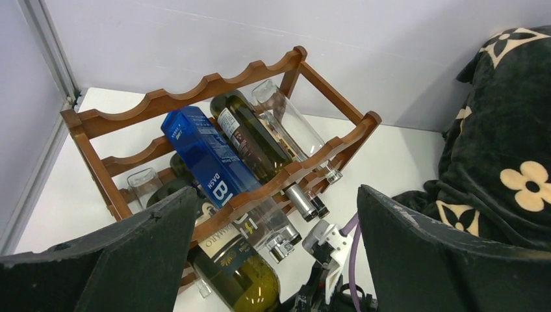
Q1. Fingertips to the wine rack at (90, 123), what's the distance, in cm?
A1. 32.1cm

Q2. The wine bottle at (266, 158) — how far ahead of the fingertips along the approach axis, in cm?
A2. 22.3cm

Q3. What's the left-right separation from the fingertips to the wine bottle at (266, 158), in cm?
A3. 2.0cm to the left

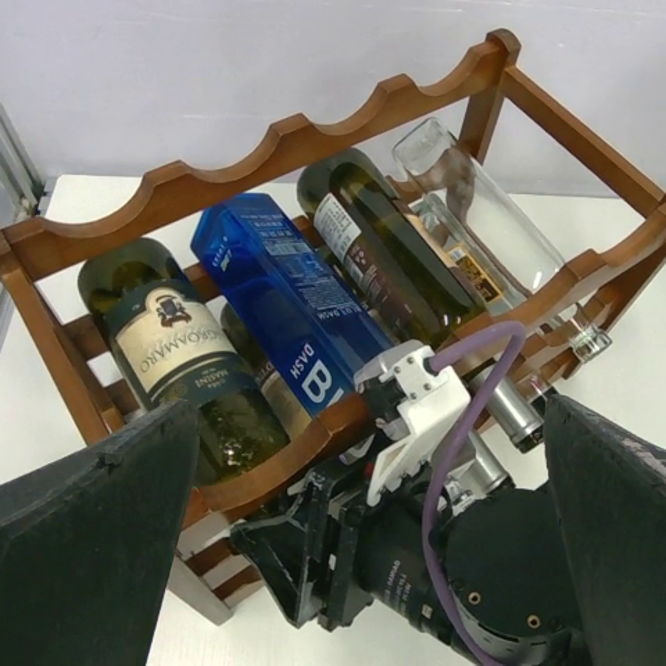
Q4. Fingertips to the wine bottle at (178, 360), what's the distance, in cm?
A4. 26.5cm

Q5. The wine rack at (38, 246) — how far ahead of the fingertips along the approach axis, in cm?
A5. 18.7cm

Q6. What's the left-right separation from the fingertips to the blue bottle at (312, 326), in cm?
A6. 4.1cm to the left

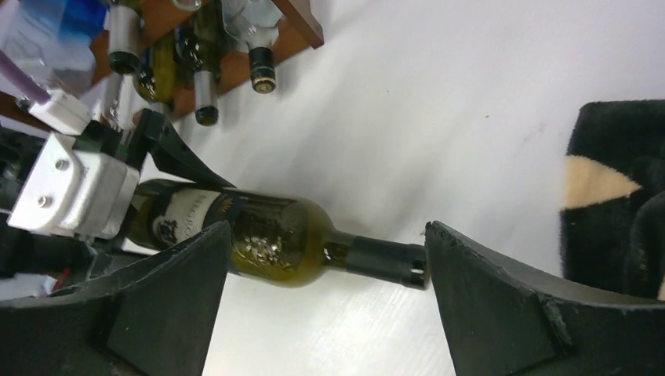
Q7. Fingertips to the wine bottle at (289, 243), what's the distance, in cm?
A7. 10.3cm

